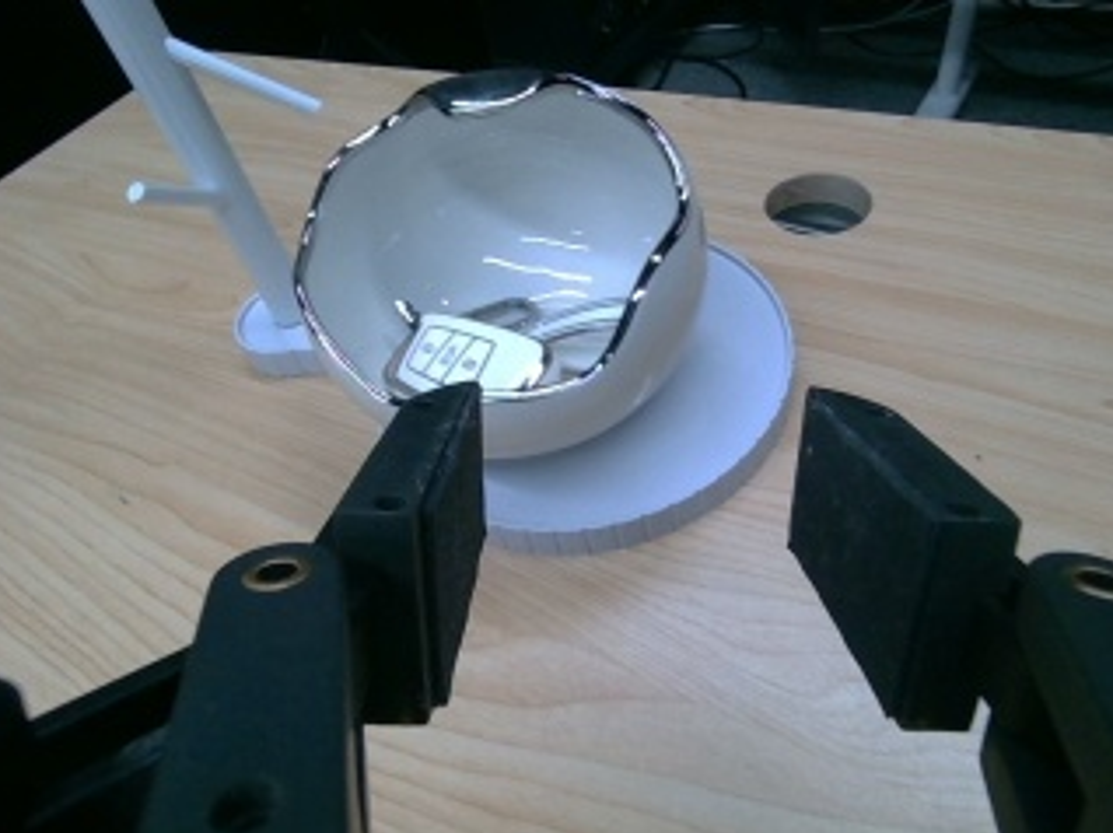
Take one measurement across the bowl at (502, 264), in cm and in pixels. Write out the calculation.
Real size ≈ 13.7 cm
Edge pixels: (315, 192), (692, 321)
Size in pixels = √((692 − 315)² + (321 − 192)²) = 398 px
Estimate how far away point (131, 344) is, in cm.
38.8
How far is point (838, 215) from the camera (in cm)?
38.3
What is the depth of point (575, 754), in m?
0.223
